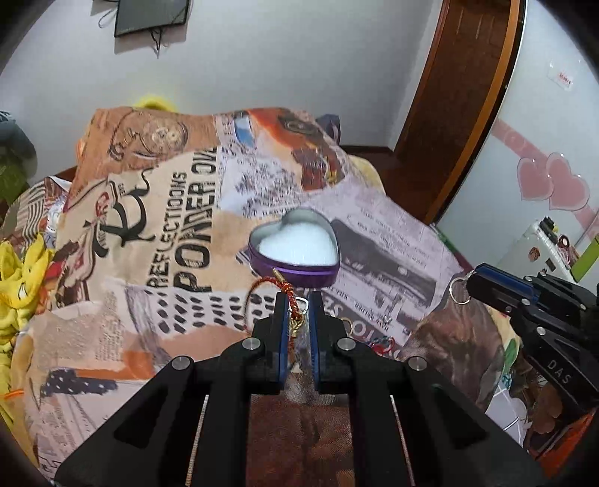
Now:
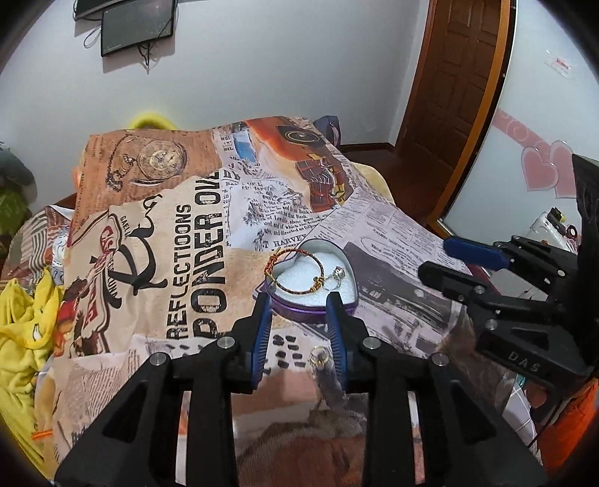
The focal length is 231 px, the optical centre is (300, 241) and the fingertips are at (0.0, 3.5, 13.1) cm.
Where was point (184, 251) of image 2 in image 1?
[175, 212]
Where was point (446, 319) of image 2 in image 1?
[429, 298]
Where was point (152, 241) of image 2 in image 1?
[146, 200]
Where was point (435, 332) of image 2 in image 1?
[417, 309]
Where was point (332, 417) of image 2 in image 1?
[304, 381]
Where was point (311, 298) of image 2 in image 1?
[293, 258]
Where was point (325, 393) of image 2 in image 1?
[298, 358]
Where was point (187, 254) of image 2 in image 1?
[177, 215]
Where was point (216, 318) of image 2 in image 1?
[197, 273]
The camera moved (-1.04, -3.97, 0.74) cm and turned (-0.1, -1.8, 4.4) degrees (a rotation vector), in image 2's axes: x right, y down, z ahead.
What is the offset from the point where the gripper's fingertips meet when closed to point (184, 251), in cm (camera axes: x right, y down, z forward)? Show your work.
Match in image 1: (175, 212)
Lens distortion: too large to triangulate
Depth by eye: about 27.3 cm
Right of the camera: about -15.1 cm
Down from the camera: about 1.3 cm
Offset = (right, down, depth) - fingertips = (-15.1, 1.3, 27.3) - (0.0, 3.5, 13.1) = (-15.1, -2.2, 14.2) cm
Between the fingers? no
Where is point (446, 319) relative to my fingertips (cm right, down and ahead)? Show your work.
Match in image 1: (429, 298)
Lens distortion: too large to triangulate
Depth by eye: about 22.8 cm
Right of the camera: about 17.9 cm
Down from the camera: about 9.5 cm
Offset = (right, down, depth) - fingertips = (17.9, 9.5, 22.8) - (0.0, 3.5, 13.1) = (17.9, 6.0, 9.7) cm
Between the fingers? no
